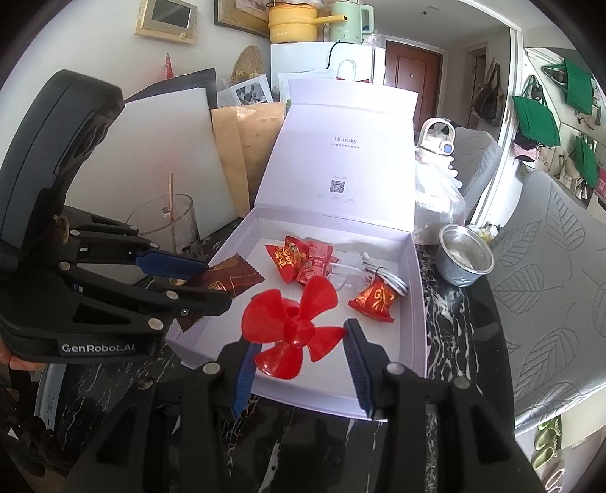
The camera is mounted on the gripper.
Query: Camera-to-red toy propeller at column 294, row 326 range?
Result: About 9.9 centimetres.
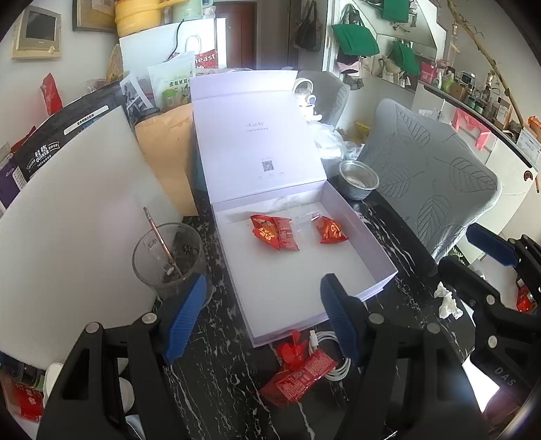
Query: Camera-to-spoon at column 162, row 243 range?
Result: About 23.5 centimetres.
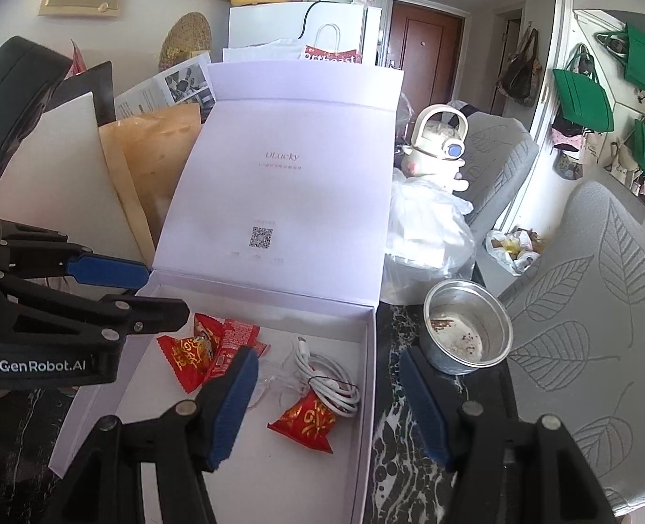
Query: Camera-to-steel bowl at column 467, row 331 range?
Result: About 28.3 centimetres.
